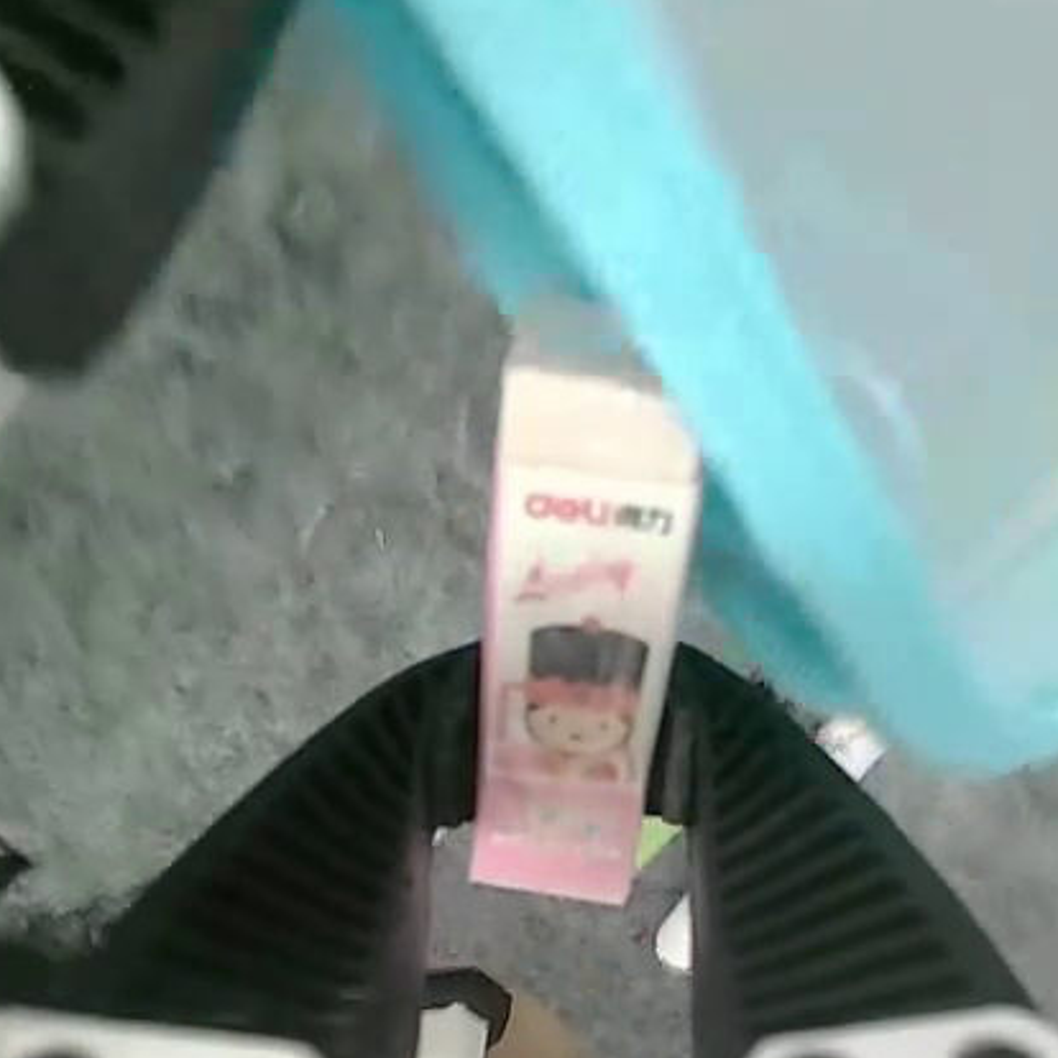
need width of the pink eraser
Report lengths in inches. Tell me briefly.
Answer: 0.7 inches
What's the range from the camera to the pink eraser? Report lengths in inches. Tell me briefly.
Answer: Depth: 4.4 inches.
